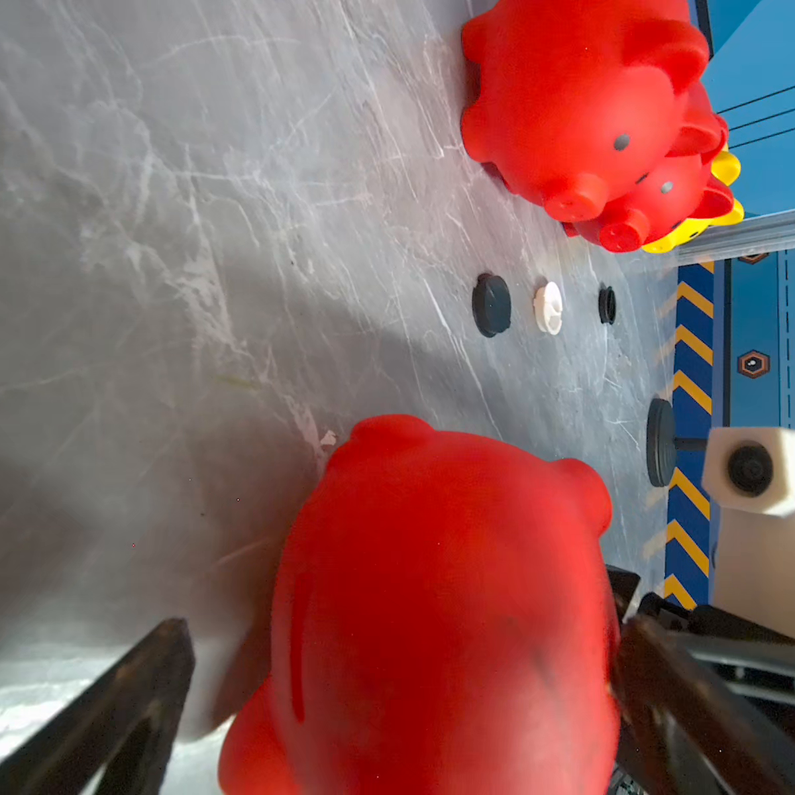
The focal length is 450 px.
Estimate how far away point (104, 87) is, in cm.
11.6
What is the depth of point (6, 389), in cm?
10.1
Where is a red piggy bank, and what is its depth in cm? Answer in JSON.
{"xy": [588, 67], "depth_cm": 19.3}
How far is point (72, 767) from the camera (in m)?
0.060
